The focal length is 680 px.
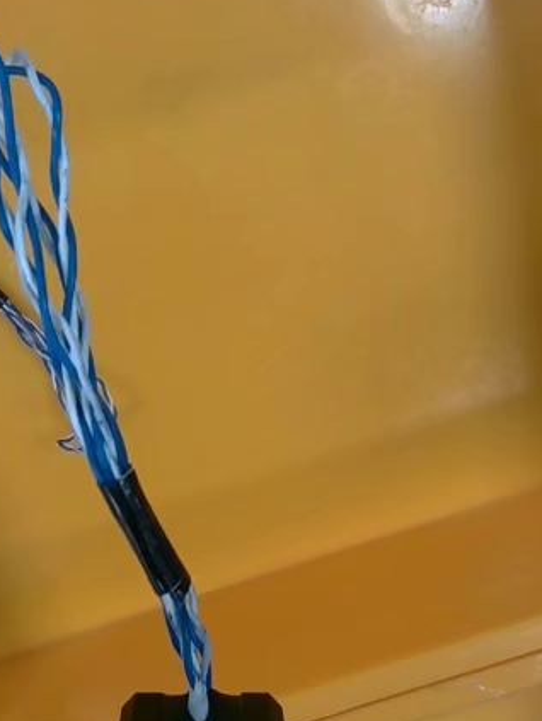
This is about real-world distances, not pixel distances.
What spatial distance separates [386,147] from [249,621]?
0.640ft

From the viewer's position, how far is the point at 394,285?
26.7cm

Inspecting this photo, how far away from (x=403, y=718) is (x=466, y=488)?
0.10 m

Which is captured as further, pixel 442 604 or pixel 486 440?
pixel 486 440

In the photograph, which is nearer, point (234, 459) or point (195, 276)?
point (195, 276)

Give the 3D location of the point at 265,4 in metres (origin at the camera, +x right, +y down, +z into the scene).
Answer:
(-0.002, -0.118, 0.227)

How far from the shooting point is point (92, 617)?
28.9 centimetres

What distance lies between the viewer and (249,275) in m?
0.25

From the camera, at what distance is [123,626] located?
0.955 ft

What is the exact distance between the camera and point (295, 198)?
0.817 ft

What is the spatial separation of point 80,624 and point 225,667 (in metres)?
0.07

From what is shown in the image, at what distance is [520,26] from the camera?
0.810ft

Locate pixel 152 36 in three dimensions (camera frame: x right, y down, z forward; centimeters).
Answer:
(-3.9, -10.7, 22.3)

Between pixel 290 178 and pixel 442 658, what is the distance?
18.4cm

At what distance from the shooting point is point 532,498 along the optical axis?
1.010 feet

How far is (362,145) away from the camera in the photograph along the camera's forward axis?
0.814ft

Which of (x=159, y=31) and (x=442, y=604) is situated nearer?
(x=159, y=31)
